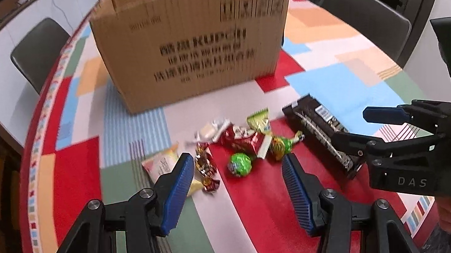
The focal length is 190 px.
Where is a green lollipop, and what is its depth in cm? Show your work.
Position in the image: (240, 163)
Endpoints: (235, 176), (245, 153)
Size in pixels = √((245 − 235)² + (176 − 153)²) = 25 px
True size ≈ 2.5 cm
Depth = focal length × true size ÷ size in pixels = 190 × 2.5 ÷ 25 = 19.0 cm
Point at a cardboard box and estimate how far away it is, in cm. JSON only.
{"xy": [173, 38], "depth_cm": 18.6}
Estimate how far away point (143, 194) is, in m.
0.071
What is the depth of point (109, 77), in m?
0.300
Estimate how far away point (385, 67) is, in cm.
35.3
